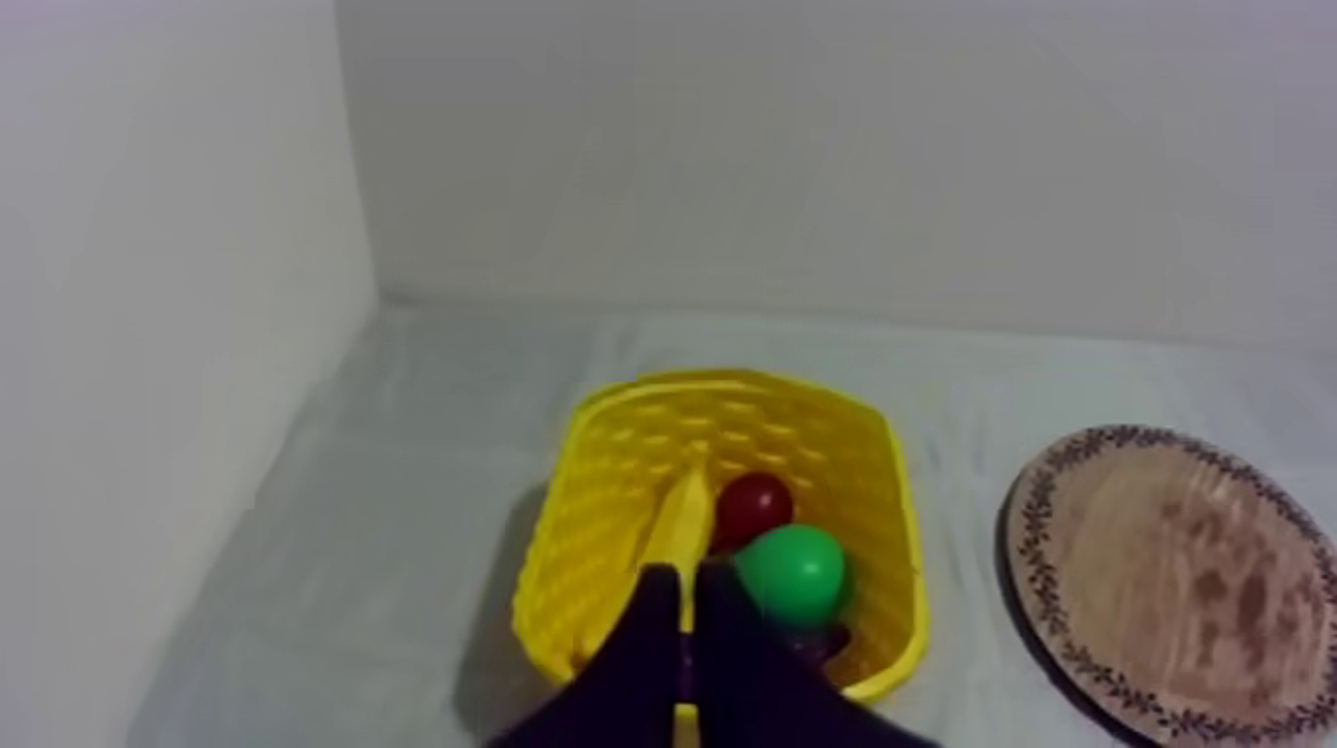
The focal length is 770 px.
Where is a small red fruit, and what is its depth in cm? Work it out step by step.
Pixel: (755, 506)
Edge pixels: (714, 525), (787, 488)
Apparent size = sqrt((787 - 714)^2 + (525 - 488)^2) = 82 px
True size: about 5.0 cm
Distance = focal length * true size / apparent size = 770 * 5.0 / 82 = 47.0 cm
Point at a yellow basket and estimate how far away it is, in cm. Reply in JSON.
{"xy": [599, 428], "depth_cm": 43.6}
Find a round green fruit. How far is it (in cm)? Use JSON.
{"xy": [796, 575], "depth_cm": 38.7}
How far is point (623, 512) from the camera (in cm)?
45.9
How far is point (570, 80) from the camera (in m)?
0.61
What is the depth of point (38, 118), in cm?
27.4
